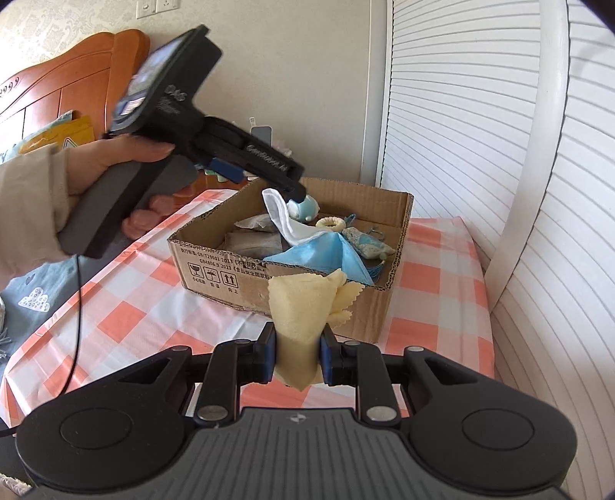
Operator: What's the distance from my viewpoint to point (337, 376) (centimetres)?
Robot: About 10.0 cm
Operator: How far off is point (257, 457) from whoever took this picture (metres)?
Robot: About 0.047 m
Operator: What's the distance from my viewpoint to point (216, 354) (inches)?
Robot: About 3.6 in
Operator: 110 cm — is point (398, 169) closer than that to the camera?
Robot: Yes
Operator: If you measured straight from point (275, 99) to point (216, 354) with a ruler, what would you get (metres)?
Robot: About 1.005 m
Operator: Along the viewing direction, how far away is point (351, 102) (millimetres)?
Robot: About 902 mm
